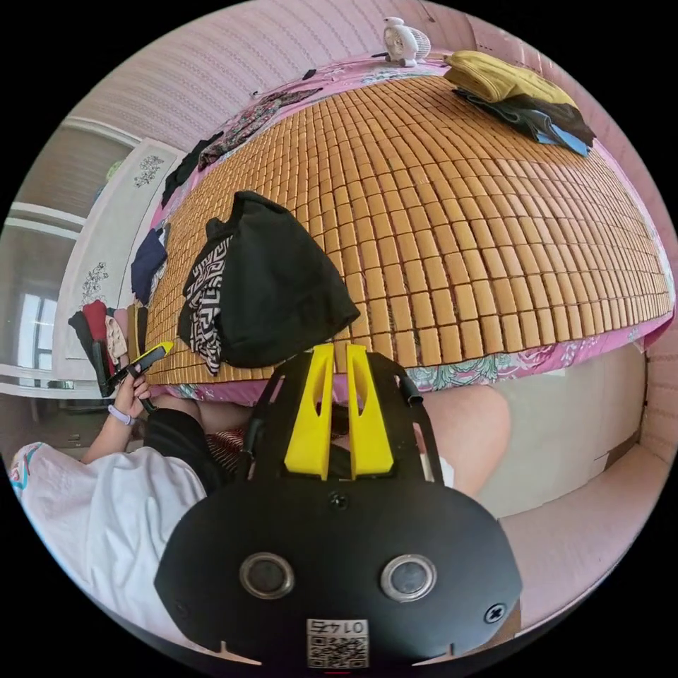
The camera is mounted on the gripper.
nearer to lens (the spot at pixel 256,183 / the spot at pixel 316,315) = the spot at pixel 316,315
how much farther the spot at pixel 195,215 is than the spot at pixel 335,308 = 0.241 m
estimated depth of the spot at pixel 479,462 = 0.139 m
